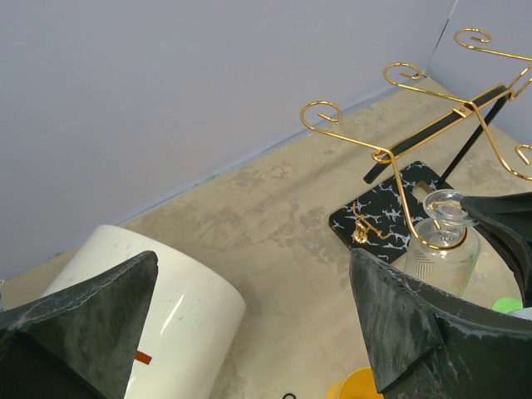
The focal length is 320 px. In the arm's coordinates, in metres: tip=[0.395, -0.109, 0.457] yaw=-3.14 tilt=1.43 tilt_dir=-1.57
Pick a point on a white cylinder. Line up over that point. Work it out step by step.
White cylinder: pixel (196, 309)
Going straight down, the gripper lands at: (268, 374)
Gap right in the picture: about -0.073 m
Gap up in the picture: about 0.038 m
Picture right, in the arm's axes = (cos(yaw), sin(yaw)) = (cos(-3.14), sin(-3.14)) = (-1.000, -0.002)
Picture up, in the arm's axes = (-sin(yaw), cos(yaw)) = (0.002, -1.000)
Move = gap right * picture right + gap up * picture up = -0.073 * (-1.000, -0.002) + 0.038 * (0.002, -1.000) = (0.073, -0.038) m
Target = tip + move = (0.395, -0.109) + (0.073, -0.038) = (0.468, -0.147) m
Length of the move = sqrt(0.073^2 + (-0.038)^2) = 0.082 m
Lined up before the move (within 0.02 m)? 0.082 >= 0.02, so no
